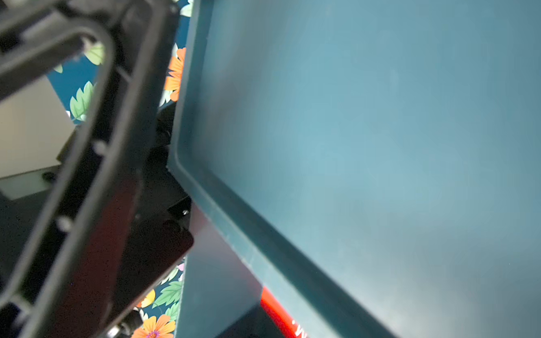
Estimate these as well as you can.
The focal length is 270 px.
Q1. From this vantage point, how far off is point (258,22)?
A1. approximately 0.076 meters

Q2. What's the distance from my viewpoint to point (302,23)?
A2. approximately 0.063 meters

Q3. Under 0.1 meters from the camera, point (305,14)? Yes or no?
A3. yes

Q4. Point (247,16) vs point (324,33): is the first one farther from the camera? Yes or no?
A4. yes

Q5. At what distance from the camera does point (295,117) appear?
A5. approximately 0.063 meters

